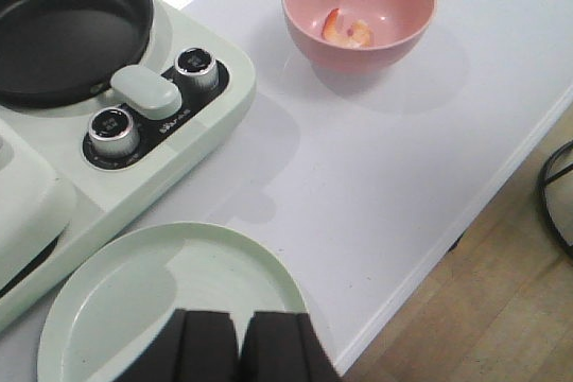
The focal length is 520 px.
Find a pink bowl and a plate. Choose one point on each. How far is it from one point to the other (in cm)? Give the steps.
Pink bowl: at (398, 21), depth ≈ 49.5 cm
Plate: at (116, 302), depth ≈ 38.1 cm
Gap in the image plane ≈ 34.6 cm
Depth gap = 49.5 - 38.1 = 11.4 cm
Distance = √(gap in the image plane² + depth gap²) = √(34.6² + 11.4²) = 36.4 cm
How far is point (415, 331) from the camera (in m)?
1.22
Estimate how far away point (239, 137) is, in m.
0.46
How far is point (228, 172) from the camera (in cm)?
44.4
